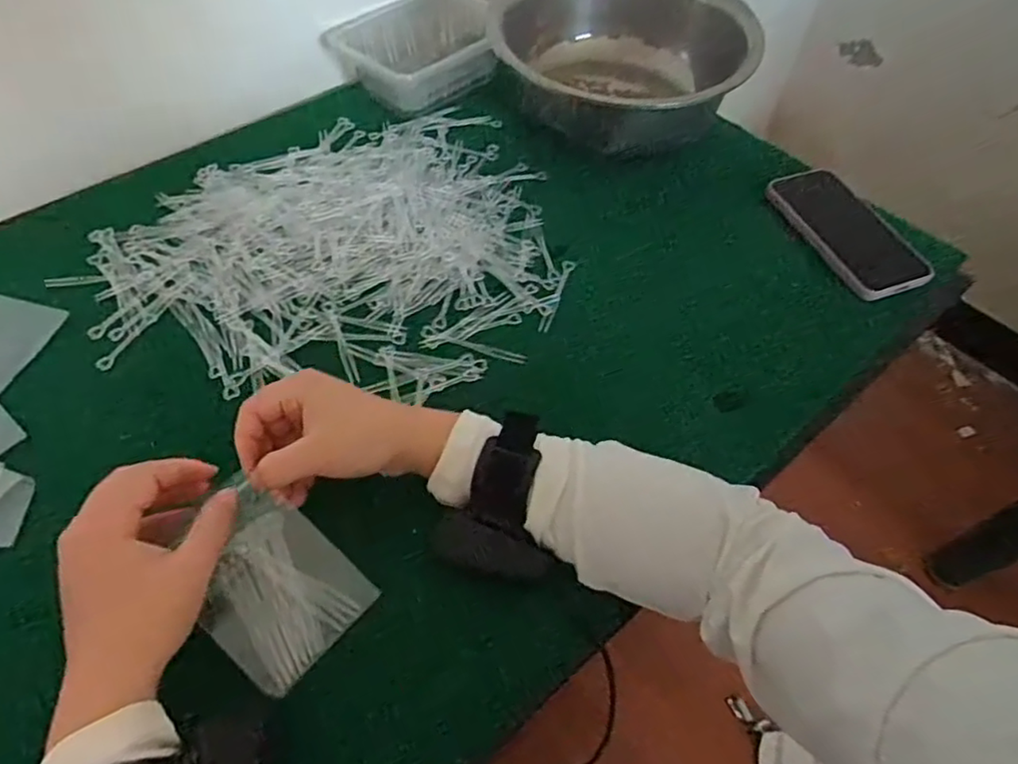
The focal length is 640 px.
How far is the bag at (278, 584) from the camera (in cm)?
38.1
